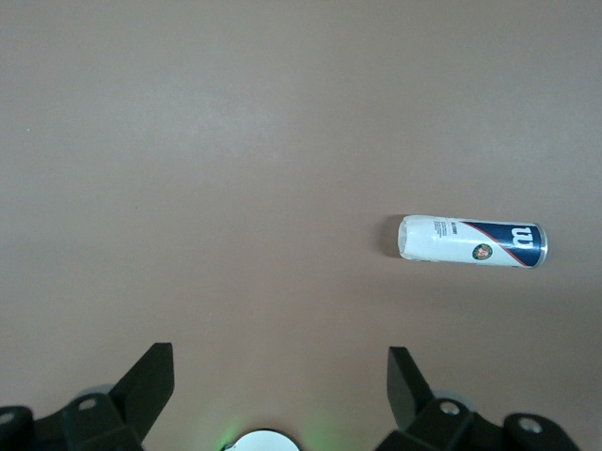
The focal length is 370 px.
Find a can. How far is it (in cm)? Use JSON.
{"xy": [429, 239], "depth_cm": 56.4}
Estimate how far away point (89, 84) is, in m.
0.619
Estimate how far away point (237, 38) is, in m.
0.597
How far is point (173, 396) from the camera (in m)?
0.707
